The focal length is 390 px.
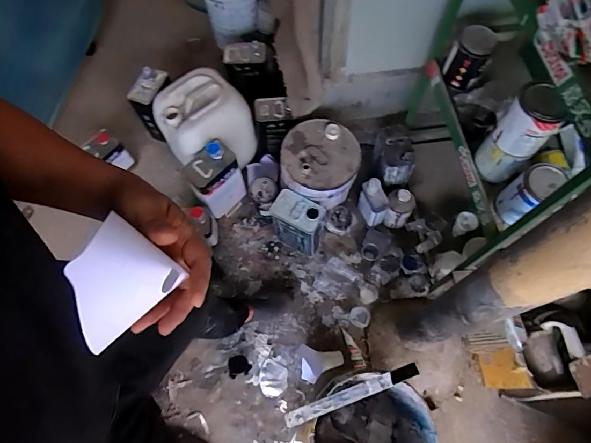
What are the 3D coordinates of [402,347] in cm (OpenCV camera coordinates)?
(35.1, 41.3, 128.6)

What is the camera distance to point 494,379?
127.6 cm

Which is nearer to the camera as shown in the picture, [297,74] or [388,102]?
[297,74]

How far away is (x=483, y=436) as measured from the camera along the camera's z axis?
127.9 cm

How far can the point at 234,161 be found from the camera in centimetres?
133.4

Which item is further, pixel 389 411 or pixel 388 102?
pixel 388 102

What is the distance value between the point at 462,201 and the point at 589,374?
0.657m

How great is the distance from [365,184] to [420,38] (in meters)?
0.501

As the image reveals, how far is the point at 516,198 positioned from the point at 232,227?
3.222ft

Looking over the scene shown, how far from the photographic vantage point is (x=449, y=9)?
3.646 ft

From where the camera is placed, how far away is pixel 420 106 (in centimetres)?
149.7

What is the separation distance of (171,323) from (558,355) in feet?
3.904

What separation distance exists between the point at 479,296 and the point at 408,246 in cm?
73.0

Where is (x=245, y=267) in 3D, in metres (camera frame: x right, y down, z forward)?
(-0.187, 0.174, 1.482)

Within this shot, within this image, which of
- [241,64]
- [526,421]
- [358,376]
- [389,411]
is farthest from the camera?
[241,64]

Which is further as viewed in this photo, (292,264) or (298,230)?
(292,264)

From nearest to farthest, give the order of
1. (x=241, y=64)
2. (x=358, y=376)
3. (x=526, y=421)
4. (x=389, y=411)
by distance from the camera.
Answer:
(x=358, y=376)
(x=389, y=411)
(x=526, y=421)
(x=241, y=64)

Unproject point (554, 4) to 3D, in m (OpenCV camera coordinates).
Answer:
(0.454, -0.382, 0.688)

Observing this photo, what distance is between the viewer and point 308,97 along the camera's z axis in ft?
4.232

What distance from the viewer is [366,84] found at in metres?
1.349

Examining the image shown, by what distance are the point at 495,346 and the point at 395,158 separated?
67.4 cm

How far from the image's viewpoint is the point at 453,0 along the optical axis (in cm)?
106.9

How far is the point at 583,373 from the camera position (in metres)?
1.051
